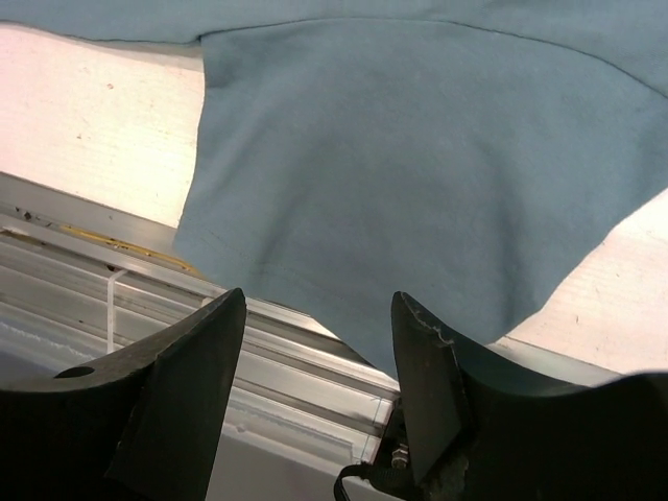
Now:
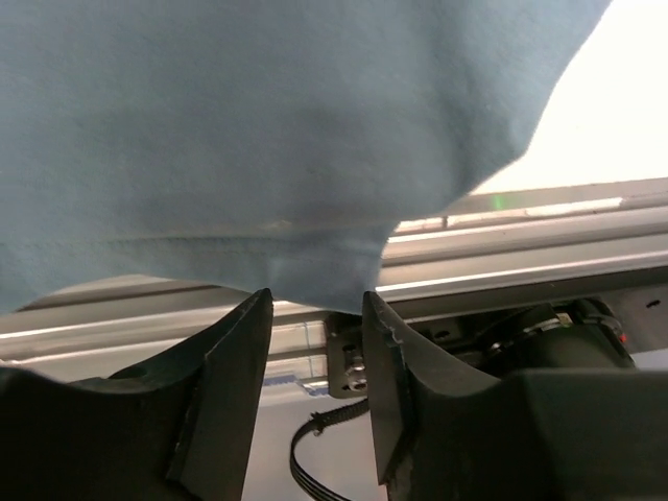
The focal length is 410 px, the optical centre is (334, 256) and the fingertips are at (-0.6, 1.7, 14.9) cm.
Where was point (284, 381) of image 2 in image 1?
[340, 449]
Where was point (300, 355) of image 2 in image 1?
[362, 428]
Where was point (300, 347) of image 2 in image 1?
[366, 418]
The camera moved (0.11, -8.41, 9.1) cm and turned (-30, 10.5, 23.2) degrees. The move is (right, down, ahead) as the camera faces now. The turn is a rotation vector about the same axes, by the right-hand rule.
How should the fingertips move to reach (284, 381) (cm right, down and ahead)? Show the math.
In image 1: (340, 449)
Lens distortion: small
With the camera's turn undone = (340, 449) rotated by (30, -10.5, -23.2) degrees = (295, 225)
Disparity in y = 225 - 381 = -156 px
Pixels from centre = 225 - 256 = -31 px
Depth = (focal length × move down - pixels from centre × move ahead) / disparity = (410 × (-8.41) - (-31) × 9.1) / (-156) = (-3448.1 - (-282.1)) / (-156) = -3166 / (-156) = 20.3 cm
Right of the camera = (x - centre x) × depth / focal length = (284 - 334) × 20.3 / 410 = -2.5 cm
Down from the camera = (y - centre y) × depth / focal length = (381 - 256) × 20.3 / 410 = 6.2 cm
From the fingertips = (right, down, depth) - fingertips = (-2.5, 6.2, 20.3) - (-0.6, 1.7, 14.9) = (-1.9, 4.5, 5.4) cm
Would the fingertips close on that exact spot? no
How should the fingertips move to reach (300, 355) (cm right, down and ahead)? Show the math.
In image 1: (362, 428)
Lens distortion: small
With the camera's turn undone = (362, 428) rotated by (30, -10.5, -23.2) degrees = (307, 201)
Disparity in y = 201 - 355 = -154 px
Pixels from centre = 201 - 256 = -55 px
Depth = (focal length × move down - pixels from centre × move ahead) / disparity = (410 × (-8.41) - (-55) × 9.1) / (-154) = (-3448.1 - (-500.5)) / (-154) = -2947.6 / (-154) = 19.1 cm
Right of the camera = (x - centre x) × depth / focal length = (300 - 334) × 19.1 / 410 = -1.6 cm
Down from the camera = (y - centre y) × depth / focal length = (355 - 256) × 19.1 / 410 = 4.6 cm
From the fingertips = (right, down, depth) - fingertips = (-1.6, 4.6, 19.1) - (-0.6, 1.7, 14.9) = (-1.0, 2.9, 4.2) cm
Would the fingertips close on that exact spot? no
